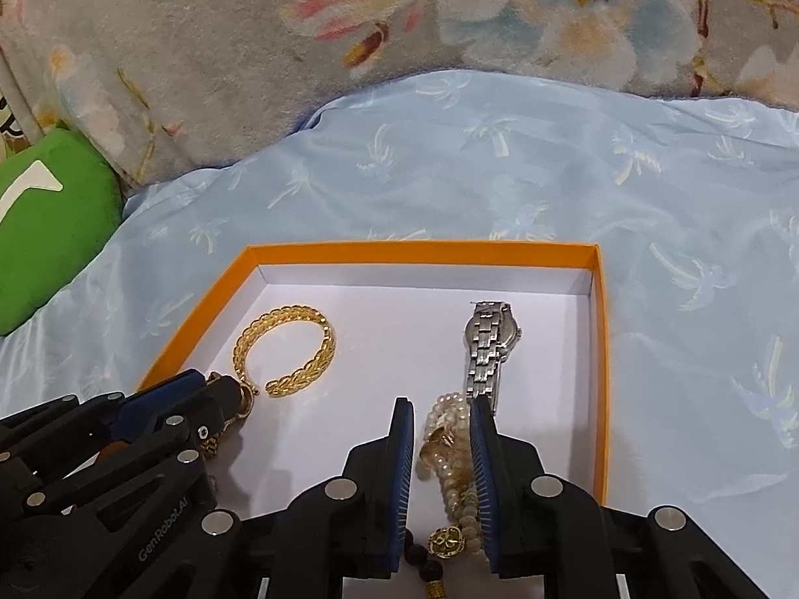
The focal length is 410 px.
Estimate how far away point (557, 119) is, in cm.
25.7
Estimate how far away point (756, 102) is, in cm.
25.4
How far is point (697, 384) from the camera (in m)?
0.147
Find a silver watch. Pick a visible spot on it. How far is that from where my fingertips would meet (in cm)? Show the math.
Where the fingertips would meet: pixel (444, 423), depth: about 12.9 cm
Silver watch: pixel (491, 348), depth: about 16.6 cm
Ahead = object depth - fingertip depth = 16.6 - 12.9 = 3.7 cm
Right of the fingertips: about 2.0 cm
Down from the fingertips: about -2.1 cm
Straight-line distance = sqrt(ahead^2 + right^2 + down^2) = sqrt(3.7^2 + 2.0^2 + (-2.1)^2) = 4.7 cm
